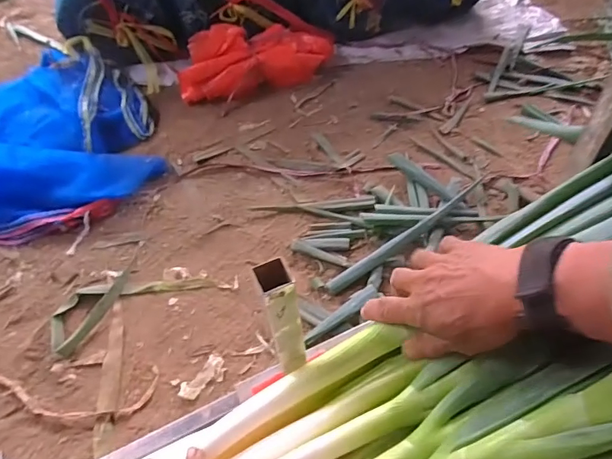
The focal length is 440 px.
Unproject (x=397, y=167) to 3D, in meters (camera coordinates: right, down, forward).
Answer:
(0.189, -0.128, 0.918)

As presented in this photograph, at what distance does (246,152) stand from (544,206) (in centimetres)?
69.5

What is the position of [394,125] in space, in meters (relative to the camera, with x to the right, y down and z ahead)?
(0.202, -0.239, 1.016)

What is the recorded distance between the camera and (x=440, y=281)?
33.8 centimetres

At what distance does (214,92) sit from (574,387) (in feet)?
3.246

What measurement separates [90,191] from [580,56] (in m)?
1.196

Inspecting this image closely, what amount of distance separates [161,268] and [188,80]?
506mm

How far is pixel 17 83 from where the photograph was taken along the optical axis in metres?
1.164

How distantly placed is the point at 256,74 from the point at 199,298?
1.937 feet

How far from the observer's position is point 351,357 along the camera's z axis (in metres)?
0.386

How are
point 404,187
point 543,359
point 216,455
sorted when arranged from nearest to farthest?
point 543,359, point 216,455, point 404,187

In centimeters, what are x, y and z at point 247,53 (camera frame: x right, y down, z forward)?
(-14.1, -42.4, 106.8)

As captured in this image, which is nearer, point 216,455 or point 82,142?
point 216,455

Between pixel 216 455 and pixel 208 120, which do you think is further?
pixel 208 120

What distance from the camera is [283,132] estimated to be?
39.88 inches

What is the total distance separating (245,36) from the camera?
42.05 inches

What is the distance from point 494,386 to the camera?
0.331 meters

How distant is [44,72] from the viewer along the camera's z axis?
1110 mm

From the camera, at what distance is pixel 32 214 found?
0.890 meters

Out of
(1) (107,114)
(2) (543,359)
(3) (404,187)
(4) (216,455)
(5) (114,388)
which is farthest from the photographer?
(1) (107,114)

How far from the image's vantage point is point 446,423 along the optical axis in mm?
326

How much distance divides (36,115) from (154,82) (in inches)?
11.35
